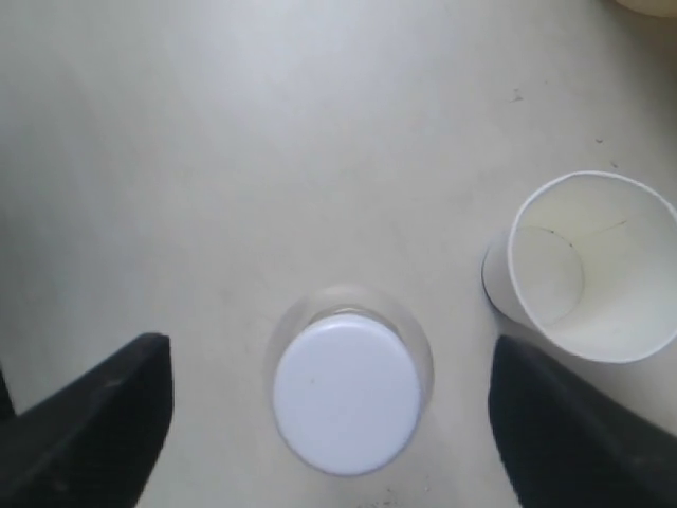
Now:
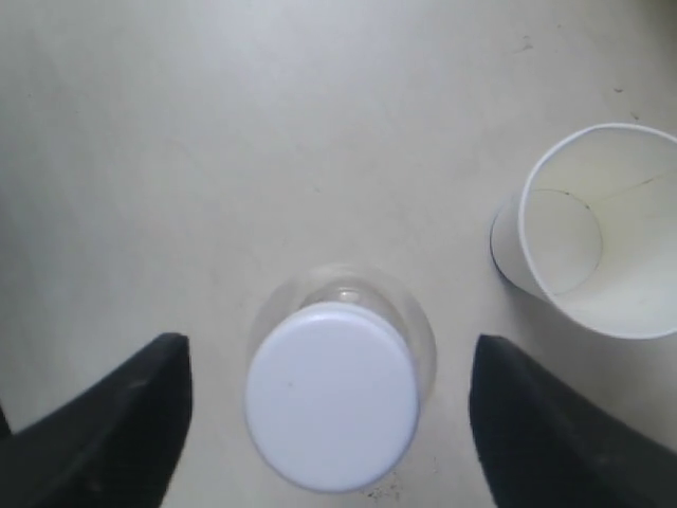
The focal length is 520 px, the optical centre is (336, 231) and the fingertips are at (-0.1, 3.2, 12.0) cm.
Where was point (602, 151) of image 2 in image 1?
[582, 195]
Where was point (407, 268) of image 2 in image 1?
[405, 295]
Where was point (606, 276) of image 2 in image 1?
[589, 309]
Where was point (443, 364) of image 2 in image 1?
[439, 381]
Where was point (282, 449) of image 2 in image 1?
[304, 436]
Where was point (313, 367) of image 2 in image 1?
[331, 368]
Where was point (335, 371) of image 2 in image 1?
[349, 371]
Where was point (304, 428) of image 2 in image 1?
[323, 419]
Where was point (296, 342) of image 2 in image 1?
[317, 346]
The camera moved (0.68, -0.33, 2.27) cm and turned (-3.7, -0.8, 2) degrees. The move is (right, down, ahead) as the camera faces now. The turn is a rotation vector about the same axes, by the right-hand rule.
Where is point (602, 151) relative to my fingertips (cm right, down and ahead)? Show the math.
Same point in image 1: (582, 195)
Lens distortion: small
Corrected for the turn = (582, 195) rotated by (3.7, 0.8, -2) degrees = (591, 152)
Shift in x = 591 - 602 = -11 px
Pixels from centre = 591 - 336 = 255 px
Depth = (focal length * move right - pixels from centre * move ahead) / shift = (520 * 0.68 - 255 * 2.27) / (-11) = (353.6 - 578.85) / (-11) = -225.25 / (-11) = 20.5 cm
Right of the camera ~ 10.3 cm
Down from the camera ~ -3.1 cm
From the fingertips = (right, down, depth) - fingertips = (10.3, -3.1, 20.5) - (-0.1, 3.2, 12.0) = (10.4, -6.3, 8.5) cm
If I closed now, would that point be between the fingertips? no
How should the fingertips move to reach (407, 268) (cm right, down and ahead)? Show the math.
Same point in image 1: (405, 295)
Lens distortion: small
Corrected for the turn = (405, 295) rotated by (3.7, 0.8, -2) degrees = (414, 259)
Shift in y = 259 - 268 = -9 px, too small to triangulate
Depth ~ 26.9 cm
Right of the camera = (x - centre x) * depth / focal length = (407 - 336) * 26.9 / 520 = 3.7 cm
Down from the camera = (y - centre y) * depth / focal length = (268 - 231) * 26.9 / 520 = 1.9 cm
From the fingertips = (right, down, depth) - fingertips = (3.7, 1.9, 26.9) - (-0.1, 3.2, 12.0) = (3.8, -1.3, 14.9) cm
If I closed now, would that point be between the fingertips? no
